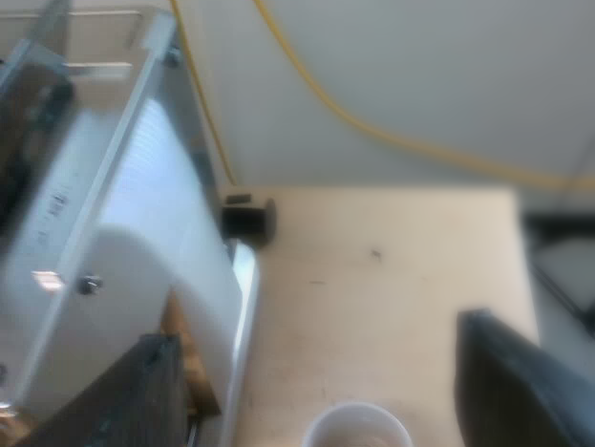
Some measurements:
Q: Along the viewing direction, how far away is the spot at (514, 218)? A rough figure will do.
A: 667 mm.
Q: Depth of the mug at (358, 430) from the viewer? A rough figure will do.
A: 471 mm.
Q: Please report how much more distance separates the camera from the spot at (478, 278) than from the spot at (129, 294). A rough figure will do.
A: 307 mm.
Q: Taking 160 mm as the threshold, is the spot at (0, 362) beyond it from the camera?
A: Yep.
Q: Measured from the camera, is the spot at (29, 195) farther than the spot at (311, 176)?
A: Nope.
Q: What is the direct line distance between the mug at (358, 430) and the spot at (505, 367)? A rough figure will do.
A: 406 mm.
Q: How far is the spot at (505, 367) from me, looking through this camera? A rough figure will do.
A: 92 mm.
